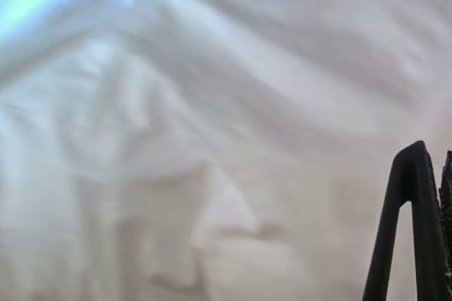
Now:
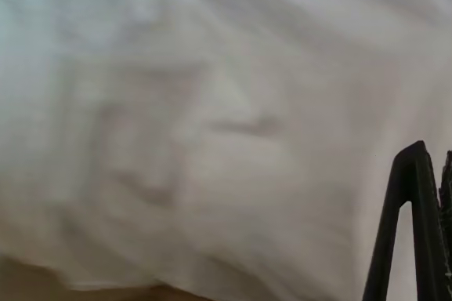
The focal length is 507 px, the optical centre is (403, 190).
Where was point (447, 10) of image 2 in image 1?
[418, 82]
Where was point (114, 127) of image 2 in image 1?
[137, 239]
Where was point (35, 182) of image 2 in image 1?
[81, 294]
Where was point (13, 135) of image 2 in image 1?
[52, 254]
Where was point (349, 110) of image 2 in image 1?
[342, 208]
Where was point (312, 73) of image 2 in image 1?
[302, 173]
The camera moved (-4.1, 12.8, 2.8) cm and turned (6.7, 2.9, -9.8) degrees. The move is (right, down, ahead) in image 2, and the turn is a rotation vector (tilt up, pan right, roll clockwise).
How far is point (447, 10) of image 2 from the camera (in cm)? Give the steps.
In image 1: (418, 82)
Lens distortion: small
Without the rotation = (418, 82) rotated by (-6.7, -2.9, 9.8) degrees = (405, 144)
Disparity in y = 144 - 10 = 134 px
Pixels from centre = 144 - 190 = -46 px
Depth = (focal length * move down - pixels from centre * move ahead) / disparity = (507 * 12.8 - (-46) * 2.8) / 134 = (6489.6 - (-128.8)) / 134 = 6618.4 / 134 = 49.4 cm
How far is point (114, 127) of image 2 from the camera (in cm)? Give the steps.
In image 1: (137, 239)
Lens distortion: small
Without the rotation = (137, 239) rotated by (-6.7, -2.9, 9.8) degrees = (90, 251)
Disparity in y = 251 - 127 = 124 px
Pixels from centre = 251 - 190 = 61 px
Depth = (focal length * move down - pixels from centre * move ahead) / disparity = (507 * 12.8 - 61 * 2.8) / 124 = (6489.6 - 170.8) / 124 = 6318.8 / 124 = 51.0 cm
